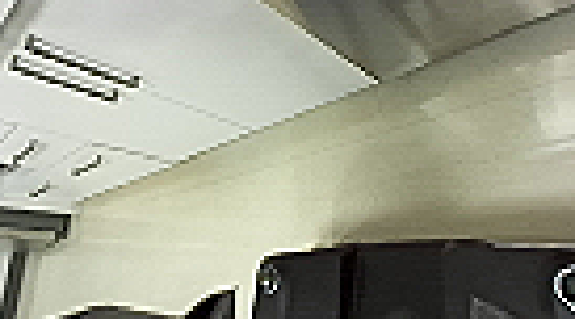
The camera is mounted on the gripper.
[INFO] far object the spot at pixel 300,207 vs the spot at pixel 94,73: spot at pixel 300,207
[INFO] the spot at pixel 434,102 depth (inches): 36.8
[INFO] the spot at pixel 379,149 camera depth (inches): 40.1
